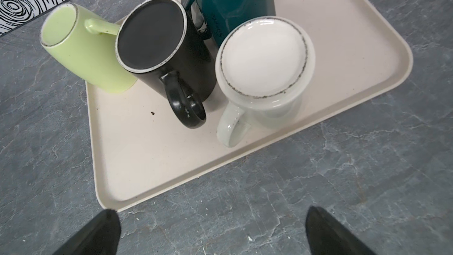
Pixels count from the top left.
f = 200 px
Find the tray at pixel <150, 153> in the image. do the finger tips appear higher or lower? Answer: Lower
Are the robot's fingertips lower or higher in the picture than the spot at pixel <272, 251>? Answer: Higher
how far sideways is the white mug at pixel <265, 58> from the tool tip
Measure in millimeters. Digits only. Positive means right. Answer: 42
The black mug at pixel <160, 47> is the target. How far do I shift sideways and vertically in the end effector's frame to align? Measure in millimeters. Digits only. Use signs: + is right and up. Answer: -49, 46
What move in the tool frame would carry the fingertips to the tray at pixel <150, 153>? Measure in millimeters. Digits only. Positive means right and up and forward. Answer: -83, -88, 147
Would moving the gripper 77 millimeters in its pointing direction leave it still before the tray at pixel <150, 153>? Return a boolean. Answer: True
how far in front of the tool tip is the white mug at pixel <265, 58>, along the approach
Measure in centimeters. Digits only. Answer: 10.1
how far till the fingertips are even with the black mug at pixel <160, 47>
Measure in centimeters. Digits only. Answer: 12.6
